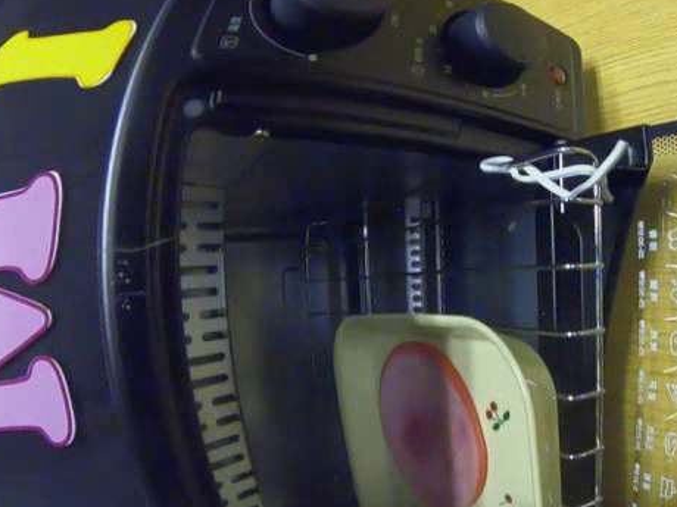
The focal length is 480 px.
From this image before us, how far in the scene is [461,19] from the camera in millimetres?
152

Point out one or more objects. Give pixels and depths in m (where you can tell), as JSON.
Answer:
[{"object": "wire rack", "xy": [568, 390]}, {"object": "toaster oven", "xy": [171, 287], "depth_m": 0.120}, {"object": "plate", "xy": [462, 448]}]

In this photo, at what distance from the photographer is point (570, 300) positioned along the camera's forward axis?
14.8cm

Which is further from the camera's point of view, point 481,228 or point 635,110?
point 481,228

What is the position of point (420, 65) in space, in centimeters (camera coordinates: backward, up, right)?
(-14.7, 7.1, 2.0)

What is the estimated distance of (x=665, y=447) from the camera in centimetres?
15.2

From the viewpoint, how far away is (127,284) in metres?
0.113

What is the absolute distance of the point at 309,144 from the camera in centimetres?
14.5

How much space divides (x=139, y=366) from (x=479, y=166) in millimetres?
135

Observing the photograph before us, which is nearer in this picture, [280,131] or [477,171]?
[280,131]

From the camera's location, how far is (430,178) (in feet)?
0.645

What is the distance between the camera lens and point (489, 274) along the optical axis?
8.88 inches

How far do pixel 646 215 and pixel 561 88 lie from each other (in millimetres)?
73

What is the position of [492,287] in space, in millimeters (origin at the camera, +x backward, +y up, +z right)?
(-223, -18, 74)

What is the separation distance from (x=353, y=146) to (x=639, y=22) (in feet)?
0.546

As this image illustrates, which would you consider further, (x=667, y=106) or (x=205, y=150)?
(x=667, y=106)

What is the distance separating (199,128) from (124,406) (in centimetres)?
8.1

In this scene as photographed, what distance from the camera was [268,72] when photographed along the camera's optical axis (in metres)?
0.127
